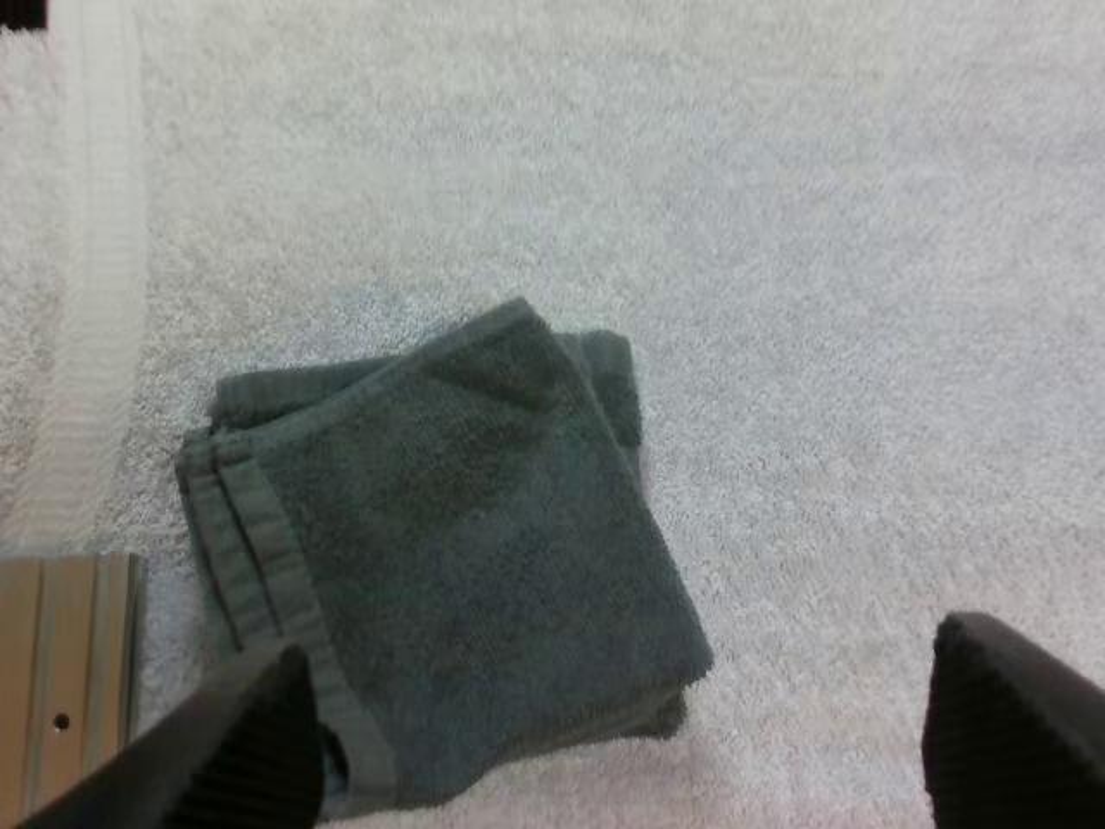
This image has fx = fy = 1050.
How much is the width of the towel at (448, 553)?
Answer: roughly 144 mm
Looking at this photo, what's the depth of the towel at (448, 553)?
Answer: Roughly 356 mm from the viewpoint.
